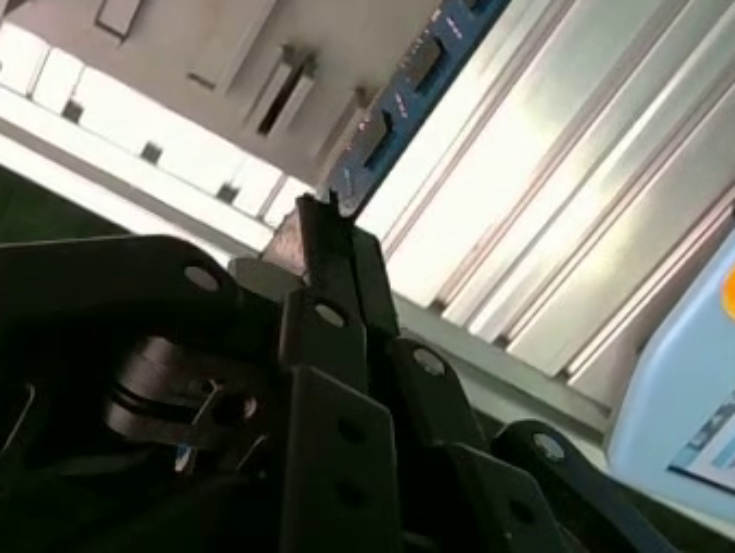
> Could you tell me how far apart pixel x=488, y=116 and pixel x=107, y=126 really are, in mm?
Approx. 170 millimetres
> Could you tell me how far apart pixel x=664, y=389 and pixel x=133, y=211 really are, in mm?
Approx. 265 millimetres
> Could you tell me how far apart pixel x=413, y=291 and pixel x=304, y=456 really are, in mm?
Approx. 343 millimetres
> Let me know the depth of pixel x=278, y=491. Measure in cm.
Approx. 8 centimetres
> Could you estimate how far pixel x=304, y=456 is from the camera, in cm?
Approx. 9 centimetres
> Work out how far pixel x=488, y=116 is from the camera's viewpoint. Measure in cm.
Approx. 39 centimetres
